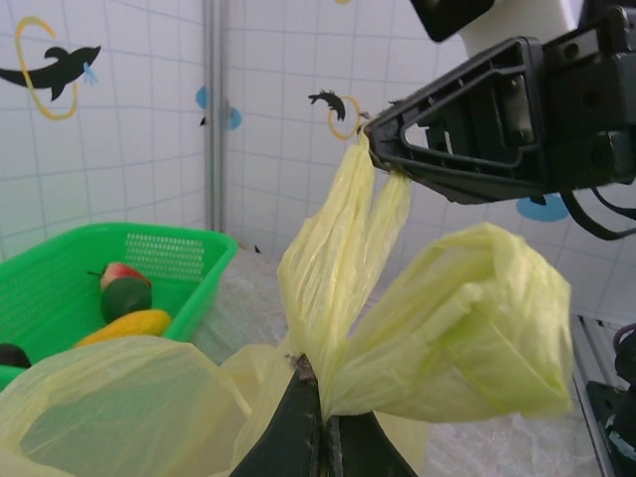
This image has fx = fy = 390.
Is the yellow fruit @ (146, 322) leftward or rightward of the gripper? Answer in JSON.
=> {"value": "left"}
find the forward offset of the yellow fruit @ (146, 322) from the fingertips along the approach axis
Measure in inches. Answer in JSON.
=> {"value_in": 12.2}
